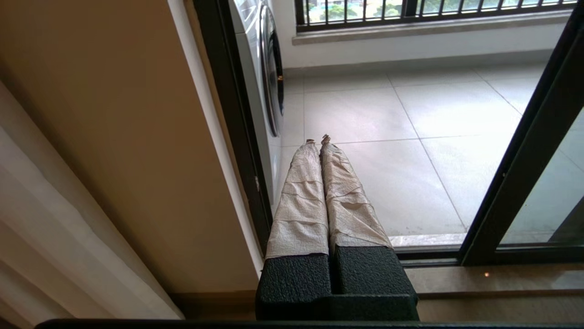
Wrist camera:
The point at x=39, y=213 sits 43.5 cm from the camera.
Between the point at x=105, y=305 and the point at x=412, y=135, the one lying at greater depth is the point at x=412, y=135.
Taking depth into account, the point at x=358, y=163 and the point at x=194, y=22 are 105.0 cm apart.
Looking through the camera, the point at x=194, y=22 is about 45.7 cm away.
From the lens, the point at x=247, y=217 is about 80.3 cm away.
From the lens, the point at x=124, y=34 is about 39.1 cm away.
Relative to the camera, the point at x=358, y=163 sits at a depth of 138.1 cm.
